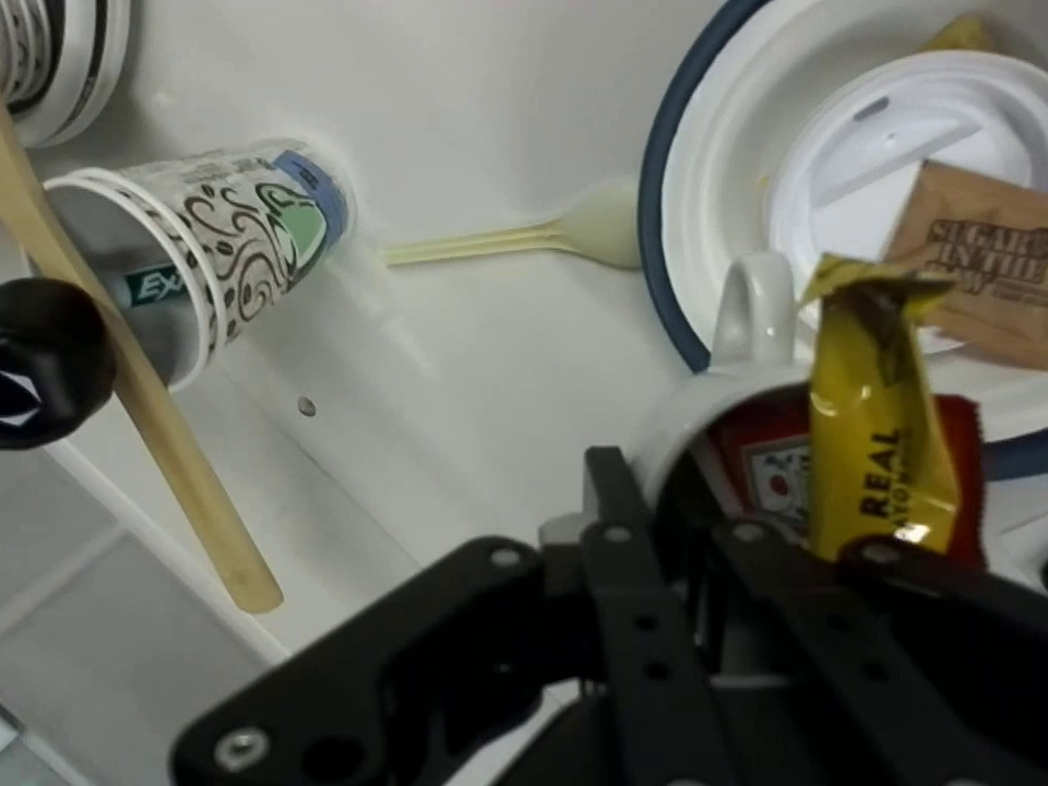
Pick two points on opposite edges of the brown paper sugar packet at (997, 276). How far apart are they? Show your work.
Real span: about 5.3 cm
Opposite edges: (971, 355), (1027, 189)
Span in the image = sqrt((1027 - 971)^2 + (355 - 189)^2) = 175 px
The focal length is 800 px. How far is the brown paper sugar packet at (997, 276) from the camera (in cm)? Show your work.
Depth = focal length * real span / span in the image = 800 * 5.3 / 175 = 24.2 cm
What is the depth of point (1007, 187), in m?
0.25
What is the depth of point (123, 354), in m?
0.30
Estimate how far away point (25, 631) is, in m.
0.37
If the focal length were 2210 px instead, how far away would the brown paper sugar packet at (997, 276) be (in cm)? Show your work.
Depth = focal length * real span / span in the image = 2210 * 5.3 / 175 = 66.9 cm
